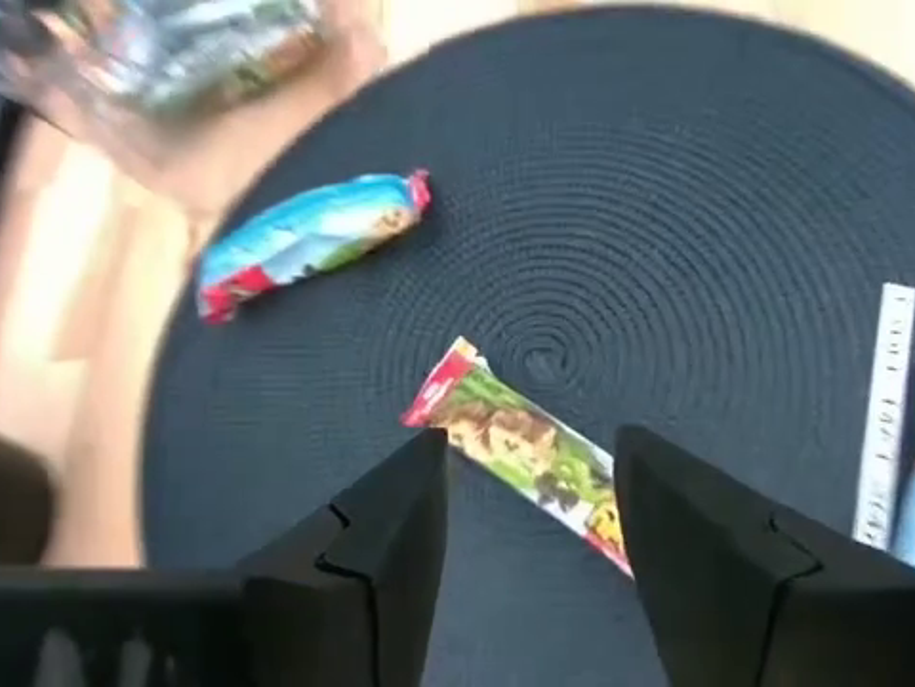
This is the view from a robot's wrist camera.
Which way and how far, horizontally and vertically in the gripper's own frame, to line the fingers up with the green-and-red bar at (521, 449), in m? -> 0.005m to the right and 0.055m down
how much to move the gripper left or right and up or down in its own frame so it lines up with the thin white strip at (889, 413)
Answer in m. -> 0.134m to the right and 0.039m down
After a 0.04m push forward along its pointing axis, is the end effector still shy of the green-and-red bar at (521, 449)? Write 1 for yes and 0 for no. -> 1
